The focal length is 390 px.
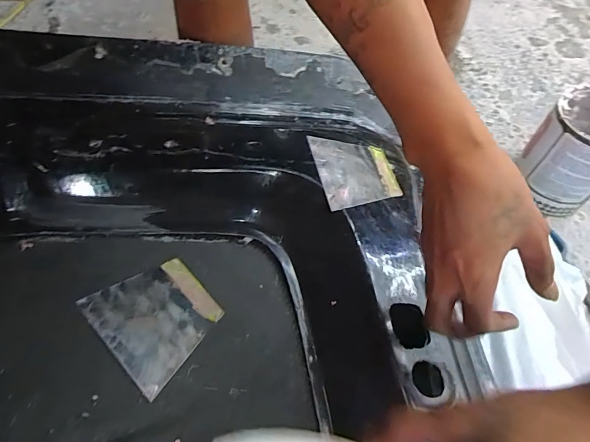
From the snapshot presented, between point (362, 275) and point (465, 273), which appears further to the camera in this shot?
point (362, 275)

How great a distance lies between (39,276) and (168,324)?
0.129 m

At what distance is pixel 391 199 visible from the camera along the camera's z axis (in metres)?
0.459

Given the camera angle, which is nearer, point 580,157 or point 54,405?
point 54,405

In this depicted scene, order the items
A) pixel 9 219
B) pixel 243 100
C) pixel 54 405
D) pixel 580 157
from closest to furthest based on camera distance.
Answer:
pixel 54 405
pixel 9 219
pixel 243 100
pixel 580 157

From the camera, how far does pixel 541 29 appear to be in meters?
1.170

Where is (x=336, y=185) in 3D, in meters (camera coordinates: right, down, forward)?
(0.048, -0.041, 0.450)

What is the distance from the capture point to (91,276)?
38.4 centimetres

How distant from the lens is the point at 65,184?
14.68 inches

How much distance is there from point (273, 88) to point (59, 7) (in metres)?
1.007

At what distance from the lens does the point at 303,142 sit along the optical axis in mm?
488

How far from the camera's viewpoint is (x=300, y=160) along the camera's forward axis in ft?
1.521

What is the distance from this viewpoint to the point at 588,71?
3.574ft

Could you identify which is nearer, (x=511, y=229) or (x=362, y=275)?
(x=511, y=229)

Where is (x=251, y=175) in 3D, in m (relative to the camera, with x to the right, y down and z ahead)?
(-0.050, -0.051, 0.441)

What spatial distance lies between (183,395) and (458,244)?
0.877 ft

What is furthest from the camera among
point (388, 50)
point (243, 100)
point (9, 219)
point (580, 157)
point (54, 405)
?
point (580, 157)

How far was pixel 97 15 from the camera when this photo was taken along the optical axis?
1154 millimetres

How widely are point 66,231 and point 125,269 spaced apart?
68 mm

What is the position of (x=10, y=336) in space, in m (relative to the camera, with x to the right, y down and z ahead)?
(-0.251, 0.102, 0.341)

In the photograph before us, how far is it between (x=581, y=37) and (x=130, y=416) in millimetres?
1473

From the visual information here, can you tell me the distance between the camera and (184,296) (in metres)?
0.392

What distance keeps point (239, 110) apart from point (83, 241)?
0.797ft
